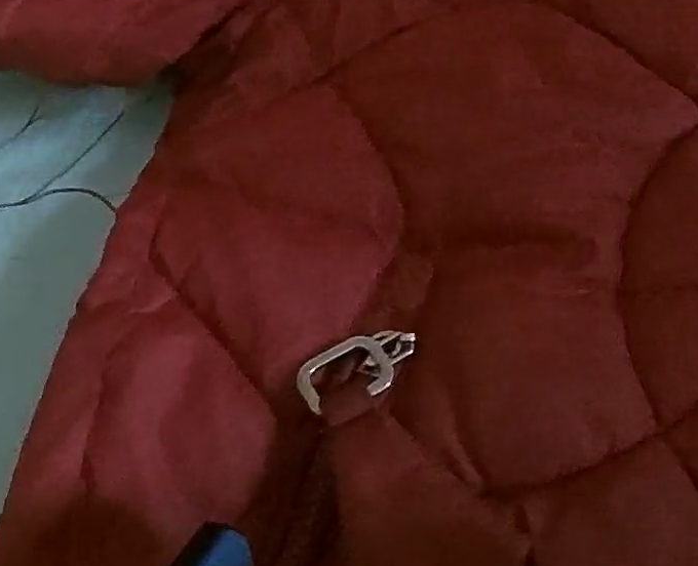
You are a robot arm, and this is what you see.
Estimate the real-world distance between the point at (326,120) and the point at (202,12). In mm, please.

68 millimeters

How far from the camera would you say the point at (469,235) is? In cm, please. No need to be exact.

17 centimeters

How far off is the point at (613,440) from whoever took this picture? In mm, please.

135 millimeters

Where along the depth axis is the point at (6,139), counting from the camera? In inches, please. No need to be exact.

10 inches

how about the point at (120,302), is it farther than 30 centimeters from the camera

no

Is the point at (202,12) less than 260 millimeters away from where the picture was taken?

yes

